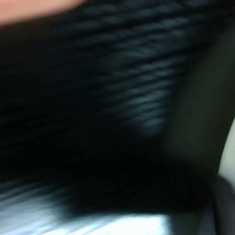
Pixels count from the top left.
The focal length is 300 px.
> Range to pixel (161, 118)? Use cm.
11.7 cm
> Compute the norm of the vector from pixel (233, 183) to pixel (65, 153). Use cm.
5.7 cm
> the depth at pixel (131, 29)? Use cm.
10.7 cm
